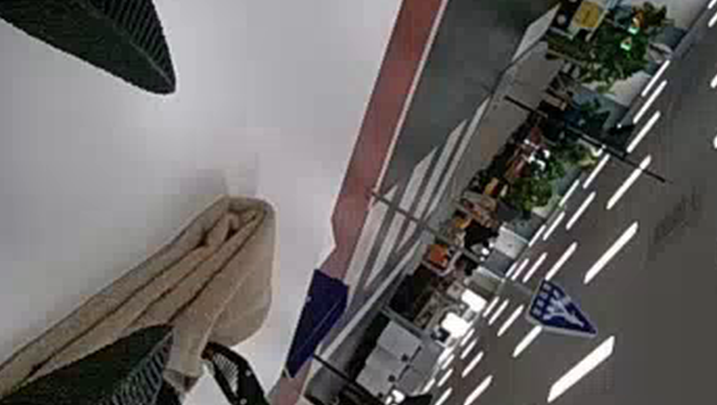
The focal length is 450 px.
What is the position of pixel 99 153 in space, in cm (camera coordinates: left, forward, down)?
(15.0, 26.0, -2.9)

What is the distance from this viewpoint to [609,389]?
4.235m

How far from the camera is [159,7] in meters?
0.240

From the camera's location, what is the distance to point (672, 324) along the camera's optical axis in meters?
3.881

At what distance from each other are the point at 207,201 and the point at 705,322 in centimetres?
423.7

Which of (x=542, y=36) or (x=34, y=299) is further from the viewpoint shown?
(x=542, y=36)

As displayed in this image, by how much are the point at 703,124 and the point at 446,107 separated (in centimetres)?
428.8

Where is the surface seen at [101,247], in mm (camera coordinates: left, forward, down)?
(175, 304, 31)

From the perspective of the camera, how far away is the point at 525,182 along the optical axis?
10.021 meters

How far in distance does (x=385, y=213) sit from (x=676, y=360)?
2.807m

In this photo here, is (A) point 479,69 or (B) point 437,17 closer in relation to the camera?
(B) point 437,17

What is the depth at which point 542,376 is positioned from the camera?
5906mm

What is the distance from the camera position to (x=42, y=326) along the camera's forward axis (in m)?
0.296

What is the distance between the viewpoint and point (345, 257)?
4.462 m

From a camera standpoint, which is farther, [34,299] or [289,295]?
[289,295]

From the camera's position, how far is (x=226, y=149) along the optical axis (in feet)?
1.207

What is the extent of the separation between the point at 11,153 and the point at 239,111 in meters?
0.163
